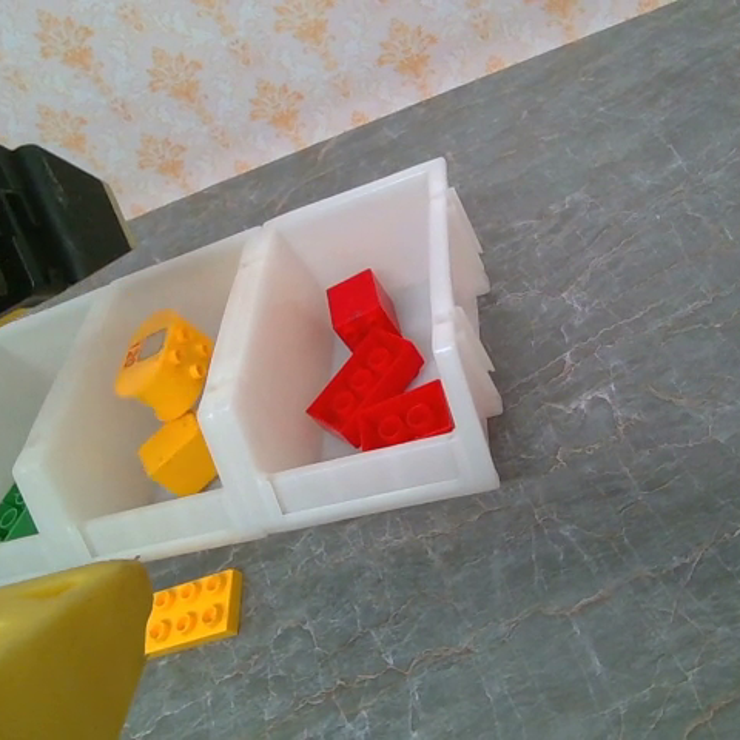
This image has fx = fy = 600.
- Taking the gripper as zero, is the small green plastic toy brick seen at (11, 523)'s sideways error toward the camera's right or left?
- left
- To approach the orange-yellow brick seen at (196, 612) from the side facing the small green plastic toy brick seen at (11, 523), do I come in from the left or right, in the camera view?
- left
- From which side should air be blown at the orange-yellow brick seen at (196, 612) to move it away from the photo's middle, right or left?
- right
